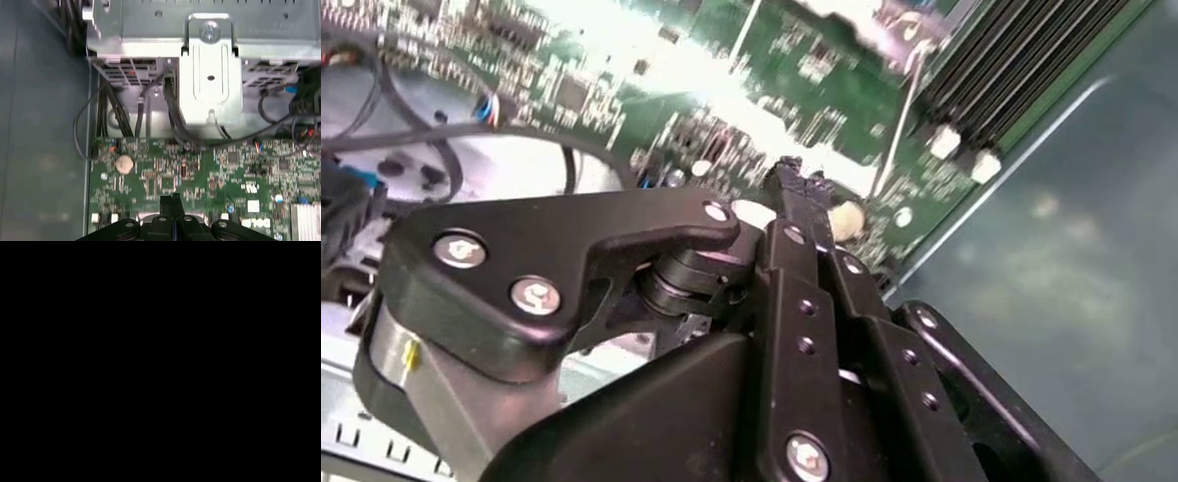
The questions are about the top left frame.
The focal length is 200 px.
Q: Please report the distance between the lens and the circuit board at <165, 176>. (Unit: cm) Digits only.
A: 22.5
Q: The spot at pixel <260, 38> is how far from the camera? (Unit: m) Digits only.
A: 0.154
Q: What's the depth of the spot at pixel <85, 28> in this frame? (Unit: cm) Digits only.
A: 15.9
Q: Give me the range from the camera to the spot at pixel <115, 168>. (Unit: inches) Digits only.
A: 8.9
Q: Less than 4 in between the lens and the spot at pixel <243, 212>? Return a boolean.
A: False
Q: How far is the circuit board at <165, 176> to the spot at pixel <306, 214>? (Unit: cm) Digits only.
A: 15.6
